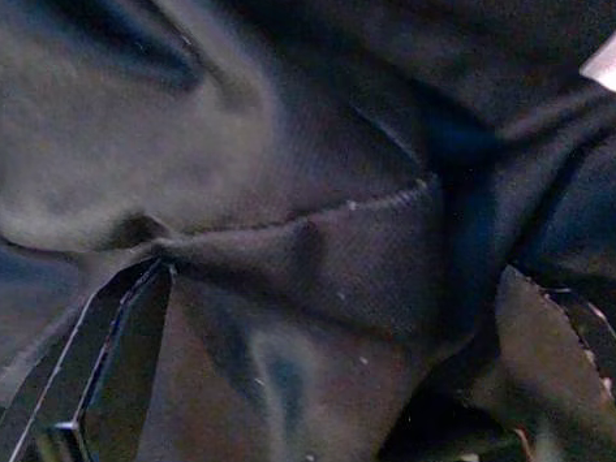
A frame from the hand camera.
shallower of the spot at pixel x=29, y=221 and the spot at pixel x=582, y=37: the spot at pixel x=582, y=37
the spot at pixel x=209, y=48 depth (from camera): 3.3 inches
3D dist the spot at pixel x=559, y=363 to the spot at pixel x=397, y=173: 1.6 inches
